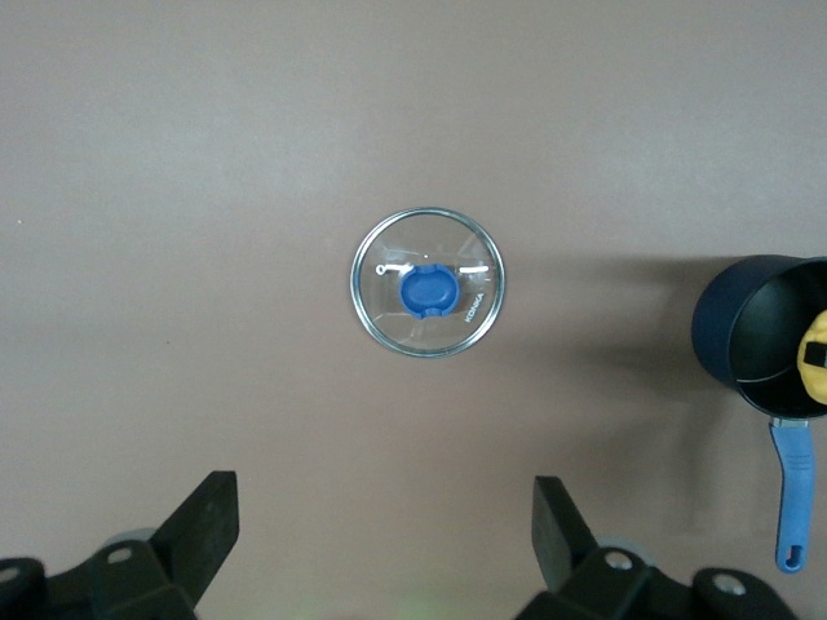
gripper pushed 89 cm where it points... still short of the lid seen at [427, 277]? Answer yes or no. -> no
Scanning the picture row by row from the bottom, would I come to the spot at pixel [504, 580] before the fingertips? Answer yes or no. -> yes
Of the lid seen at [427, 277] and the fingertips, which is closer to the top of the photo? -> the lid seen at [427, 277]
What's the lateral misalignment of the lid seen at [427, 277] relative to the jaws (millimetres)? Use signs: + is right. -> +19
